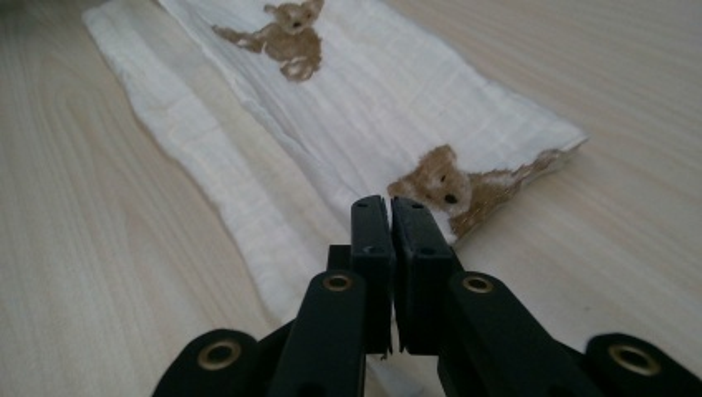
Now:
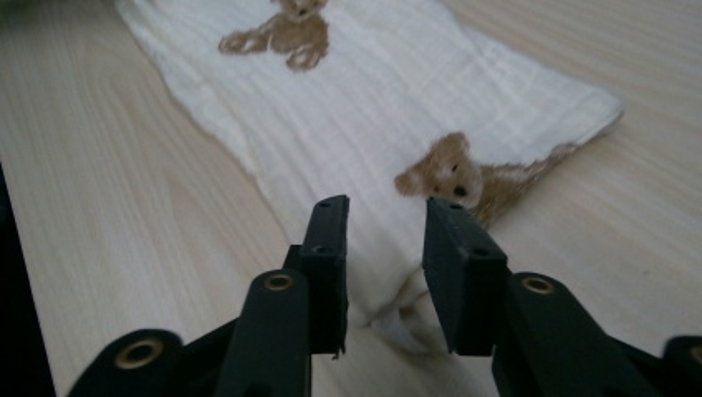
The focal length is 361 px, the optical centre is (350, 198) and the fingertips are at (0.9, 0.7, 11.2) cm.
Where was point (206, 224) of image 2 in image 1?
[163, 256]
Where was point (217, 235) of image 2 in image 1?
[174, 268]
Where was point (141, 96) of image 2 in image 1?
[102, 118]
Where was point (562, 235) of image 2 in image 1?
[514, 269]
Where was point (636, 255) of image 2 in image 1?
[579, 291]
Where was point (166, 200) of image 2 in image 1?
[121, 231]
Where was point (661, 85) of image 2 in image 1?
[610, 121]
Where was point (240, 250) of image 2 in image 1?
[197, 284]
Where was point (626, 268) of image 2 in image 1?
[570, 305]
